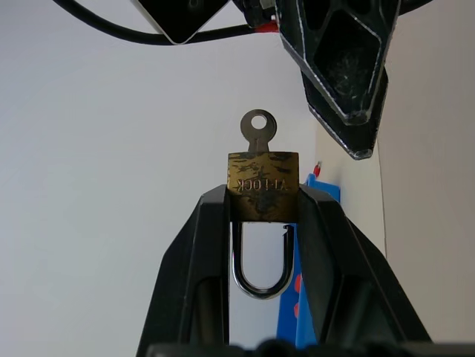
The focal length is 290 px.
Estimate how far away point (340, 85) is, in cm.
7.7
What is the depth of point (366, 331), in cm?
6.1
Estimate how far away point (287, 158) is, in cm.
9.7
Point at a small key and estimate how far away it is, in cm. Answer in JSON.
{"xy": [259, 130], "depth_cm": 10.9}
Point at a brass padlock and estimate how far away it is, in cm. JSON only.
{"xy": [263, 187], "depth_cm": 9.4}
